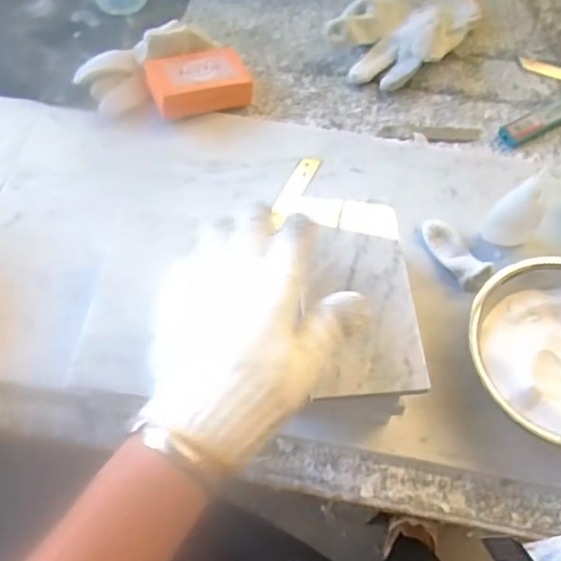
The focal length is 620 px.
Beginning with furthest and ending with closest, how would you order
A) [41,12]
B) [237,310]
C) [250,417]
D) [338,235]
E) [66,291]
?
[41,12]
[66,291]
[338,235]
[237,310]
[250,417]

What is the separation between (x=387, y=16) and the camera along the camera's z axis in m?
0.664

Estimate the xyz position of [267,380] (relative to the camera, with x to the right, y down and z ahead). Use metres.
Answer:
(-0.006, 0.051, 0.317)

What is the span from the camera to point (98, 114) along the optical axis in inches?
24.32

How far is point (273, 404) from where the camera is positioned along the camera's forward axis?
12.43 inches

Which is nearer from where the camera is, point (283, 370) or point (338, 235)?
point (283, 370)

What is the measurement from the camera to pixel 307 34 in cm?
67.8

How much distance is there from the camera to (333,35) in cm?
64.2

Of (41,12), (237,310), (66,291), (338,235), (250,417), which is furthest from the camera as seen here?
(41,12)

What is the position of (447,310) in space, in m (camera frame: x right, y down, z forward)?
(0.141, 0.025, 0.518)

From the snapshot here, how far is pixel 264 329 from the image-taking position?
32.7 centimetres

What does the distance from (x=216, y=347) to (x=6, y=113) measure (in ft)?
1.377

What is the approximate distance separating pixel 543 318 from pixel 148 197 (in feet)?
1.160

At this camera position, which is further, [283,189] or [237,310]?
[283,189]

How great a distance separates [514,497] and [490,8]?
1.753ft

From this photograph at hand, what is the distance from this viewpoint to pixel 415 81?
2.118 ft

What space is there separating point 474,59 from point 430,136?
4.85 inches

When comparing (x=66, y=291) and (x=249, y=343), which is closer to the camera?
(x=249, y=343)

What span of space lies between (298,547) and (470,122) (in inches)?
17.32

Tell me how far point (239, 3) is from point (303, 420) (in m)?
0.491

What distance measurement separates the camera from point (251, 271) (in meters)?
0.364

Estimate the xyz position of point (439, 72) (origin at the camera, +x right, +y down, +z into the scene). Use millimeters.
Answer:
(168, -220, 652)

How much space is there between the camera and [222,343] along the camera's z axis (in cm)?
33.3
